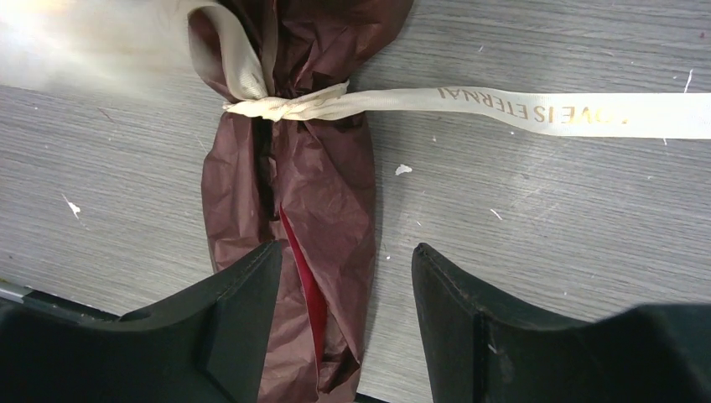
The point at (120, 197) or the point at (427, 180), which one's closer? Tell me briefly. the point at (427, 180)
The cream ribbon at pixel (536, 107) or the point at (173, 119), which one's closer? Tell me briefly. the cream ribbon at pixel (536, 107)
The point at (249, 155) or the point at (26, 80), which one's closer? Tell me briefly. the point at (249, 155)
